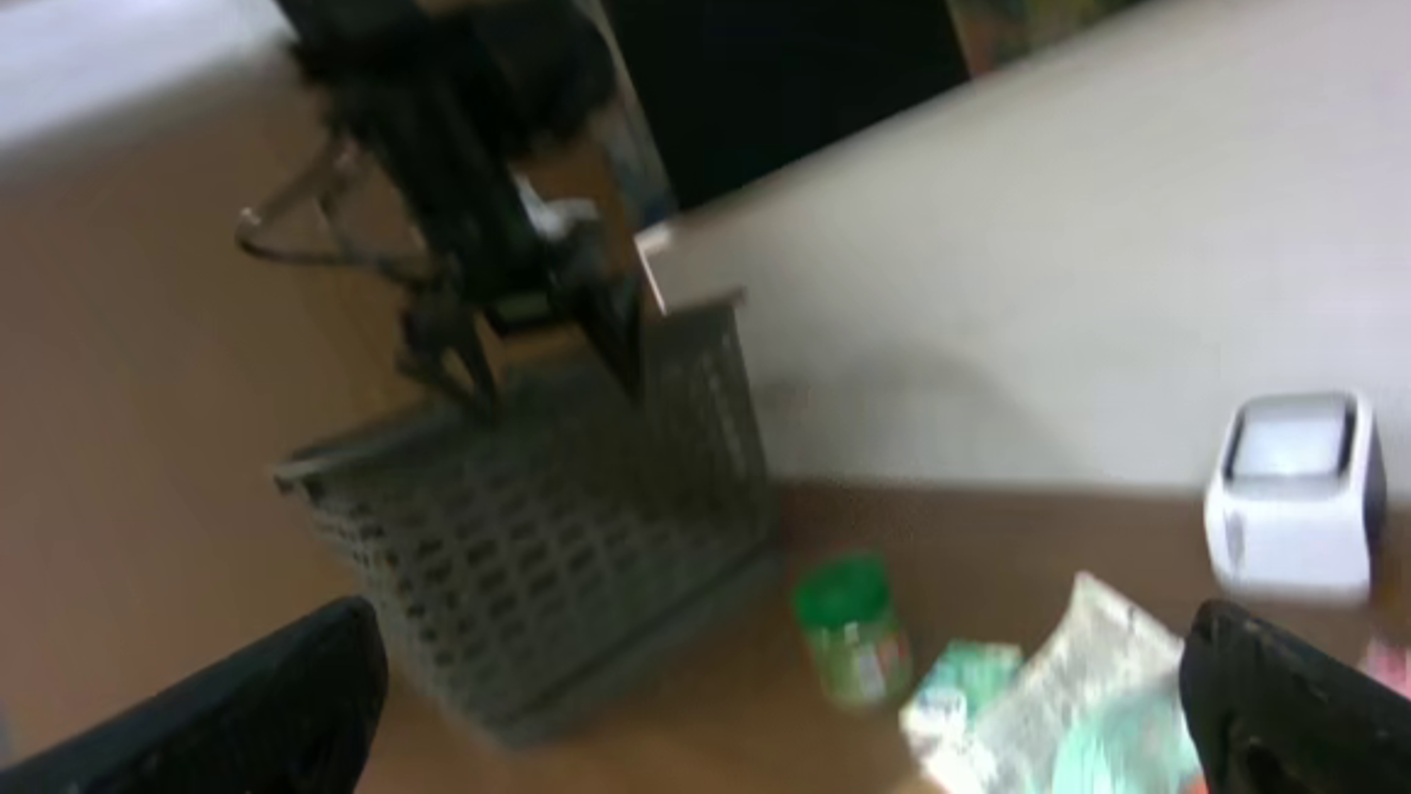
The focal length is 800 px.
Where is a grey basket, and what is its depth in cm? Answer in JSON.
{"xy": [555, 536], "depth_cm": 64.4}
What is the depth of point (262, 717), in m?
0.074
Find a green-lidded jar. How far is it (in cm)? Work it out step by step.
Location: (843, 607)
Opposite edges: (830, 562), (877, 704)
Apparent size = √((877 - 830)² + (704 - 562)²) = 150 px
True size ≈ 9.7 cm
Depth = focal length · true size / apparent size = 800 · 9.7 / 150 = 51.7 cm
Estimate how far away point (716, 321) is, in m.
0.749
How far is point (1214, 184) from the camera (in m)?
0.580
